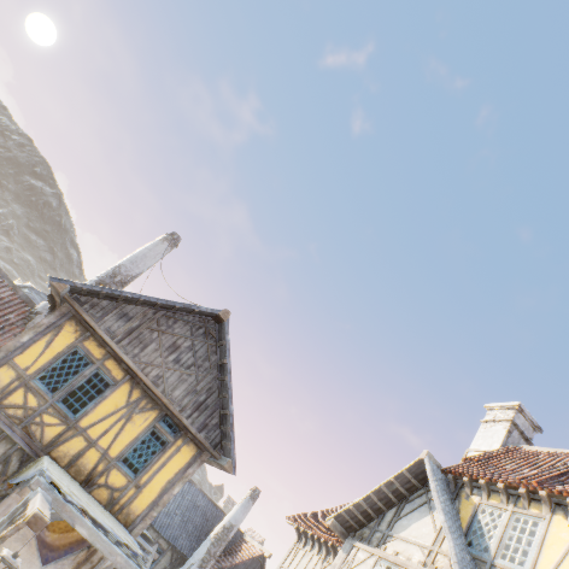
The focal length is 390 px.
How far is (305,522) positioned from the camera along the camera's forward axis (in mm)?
14827

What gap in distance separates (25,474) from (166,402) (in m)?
3.58

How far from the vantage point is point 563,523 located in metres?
8.22

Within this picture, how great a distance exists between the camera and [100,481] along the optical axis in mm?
9433

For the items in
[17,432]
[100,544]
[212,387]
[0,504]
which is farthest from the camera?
[212,387]

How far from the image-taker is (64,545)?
8.50 metres

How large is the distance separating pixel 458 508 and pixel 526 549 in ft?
6.59

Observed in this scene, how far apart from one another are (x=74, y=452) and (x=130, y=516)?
89.6 inches

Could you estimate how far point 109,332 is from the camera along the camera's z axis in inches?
405

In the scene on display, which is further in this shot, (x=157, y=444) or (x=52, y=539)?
(x=157, y=444)

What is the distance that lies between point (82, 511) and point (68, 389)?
366 centimetres

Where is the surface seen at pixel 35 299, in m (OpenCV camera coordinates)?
(-13.68, 0.98, 20.88)

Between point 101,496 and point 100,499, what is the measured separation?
9 centimetres

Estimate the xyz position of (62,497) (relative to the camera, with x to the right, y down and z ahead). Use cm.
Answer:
(-407, 392, 657)

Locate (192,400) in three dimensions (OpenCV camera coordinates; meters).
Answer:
(-2.71, 3.47, 10.89)

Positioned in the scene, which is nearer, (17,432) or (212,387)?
(17,432)

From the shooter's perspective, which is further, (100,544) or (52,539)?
(52,539)

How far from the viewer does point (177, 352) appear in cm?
1110

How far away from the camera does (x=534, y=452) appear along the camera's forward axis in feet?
39.6

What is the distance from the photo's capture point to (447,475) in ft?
36.2

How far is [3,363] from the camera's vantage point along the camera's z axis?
913 centimetres

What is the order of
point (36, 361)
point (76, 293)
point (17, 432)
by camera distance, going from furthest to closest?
point (76, 293) > point (36, 361) > point (17, 432)

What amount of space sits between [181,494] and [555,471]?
19203 millimetres
